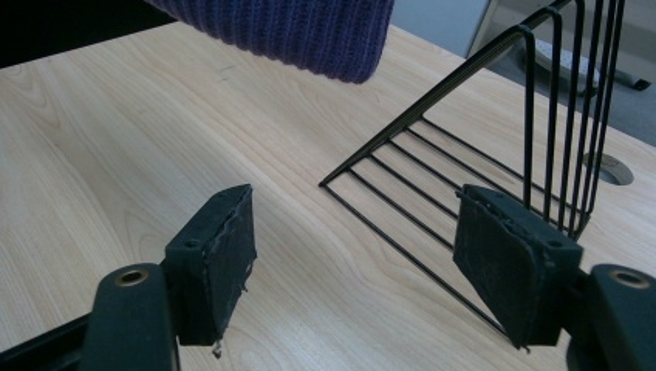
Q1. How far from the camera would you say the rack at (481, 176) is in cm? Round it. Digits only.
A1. 33

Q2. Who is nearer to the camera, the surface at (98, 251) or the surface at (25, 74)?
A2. surface at (98, 251)

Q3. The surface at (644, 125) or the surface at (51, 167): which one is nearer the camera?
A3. surface at (51, 167)

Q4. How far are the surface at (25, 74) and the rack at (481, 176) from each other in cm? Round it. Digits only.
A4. 51

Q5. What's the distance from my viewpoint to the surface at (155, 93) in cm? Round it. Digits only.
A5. 37

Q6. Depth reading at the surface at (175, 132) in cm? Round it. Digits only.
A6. 34

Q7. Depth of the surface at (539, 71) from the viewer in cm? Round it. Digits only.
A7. 163

